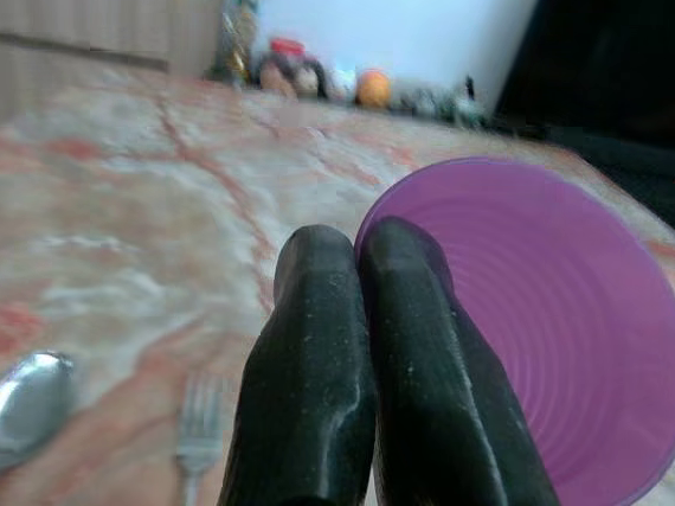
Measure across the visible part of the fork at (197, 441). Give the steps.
True span ~ 2.4 cm
Edge pixels: (177, 440), (221, 444)
Apparent span = sqrt((221 - 177)**2 + (444 - 440)**2) = 44 px
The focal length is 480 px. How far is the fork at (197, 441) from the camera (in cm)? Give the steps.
Depth = focal length * true span / apparent span = 480 * 2.4 / 44 = 26.2 cm
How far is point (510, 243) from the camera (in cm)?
12.8
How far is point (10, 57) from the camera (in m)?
0.915
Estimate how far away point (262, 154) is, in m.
0.614
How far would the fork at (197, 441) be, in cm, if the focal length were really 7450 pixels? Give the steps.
Depth = focal length * true span / apparent span = 7450 * 2.4 / 44 = 406.4 cm
